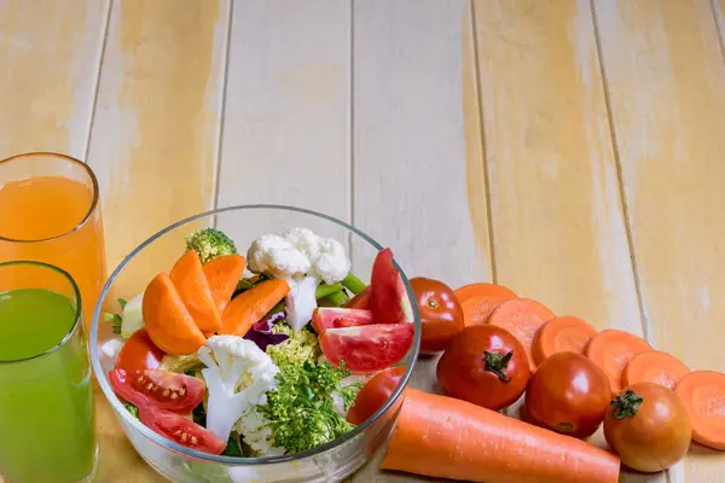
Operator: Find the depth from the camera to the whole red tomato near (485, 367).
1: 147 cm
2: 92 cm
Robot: 2
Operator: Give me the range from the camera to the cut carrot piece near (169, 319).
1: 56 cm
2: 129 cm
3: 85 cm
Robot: 3
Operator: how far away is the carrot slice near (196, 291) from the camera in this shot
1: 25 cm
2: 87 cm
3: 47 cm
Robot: 2
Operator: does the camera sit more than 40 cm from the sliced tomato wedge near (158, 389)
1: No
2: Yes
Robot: 2
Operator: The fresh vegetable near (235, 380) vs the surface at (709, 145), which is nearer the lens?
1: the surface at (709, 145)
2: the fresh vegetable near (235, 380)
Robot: 2
